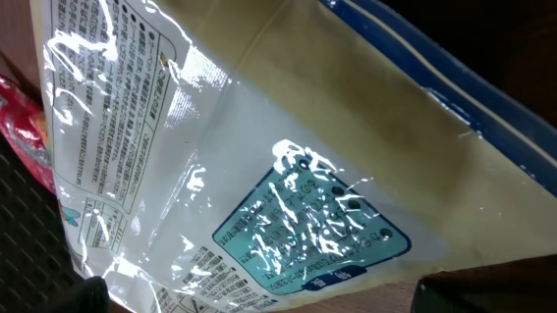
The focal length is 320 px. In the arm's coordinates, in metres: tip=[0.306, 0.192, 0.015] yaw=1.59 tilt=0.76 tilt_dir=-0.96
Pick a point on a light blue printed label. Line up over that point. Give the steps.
Light blue printed label: at (306, 234)
Going straight down, the gripper lands at: (277, 273)
Error right in the picture ≈ 0.005 m
Error up in the picture ≈ 0.023 m
Picture right, in the arm's axes = (cos(yaw), sin(yaw)) = (cos(1.59), sin(1.59)) = (-0.019, 1.000)
Picture up, in the arm's axes = (-sin(yaw), cos(yaw)) = (-1.000, -0.019)
Move = error right * picture right + error up * picture up = 0.005 * (-0.019, 1.000) + 0.023 * (-1.000, -0.019) = (-0.023, 0.005) m
New position = tip + move = (0.306, 0.192) + (-0.023, 0.005) = (0.283, 0.197) m
Distance to move = sqrt((-0.023)^2 + 0.005^2) = 0.024 m
Lined up before moving (within 0.02 m)? 0.024 >= 0.02, so no
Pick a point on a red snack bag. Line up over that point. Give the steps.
Red snack bag: at (17, 114)
Going straight down, the gripper lands at: (277, 273)
Error right in the picture ≈ -0.268 m
Error up in the picture ≈ -0.064 m, after correcting for the viewing angle (in raw pixels, the point is above the landing spot)
Picture right, in the arm's axes = (cos(yaw), sin(yaw)) = (cos(1.59), sin(1.59)) = (-0.019, 1.000)
Picture up, in the arm's axes = (-sin(yaw), cos(yaw)) = (-1.000, -0.019)
Move = error right * picture right + error up * picture up = -0.268 * (-0.019, 1.000) + (-0.064) * (-1.000, -0.019) = (0.069, -0.267) m
New position = tip + move = (0.306, 0.192) + (0.069, -0.267) = (0.375, -0.075) m
Distance to move = sqrt(0.069^2 + (-0.267)^2) = 0.276 m
Lined up before moving (within 0.02 m)? 0.276 >= 0.02, so no
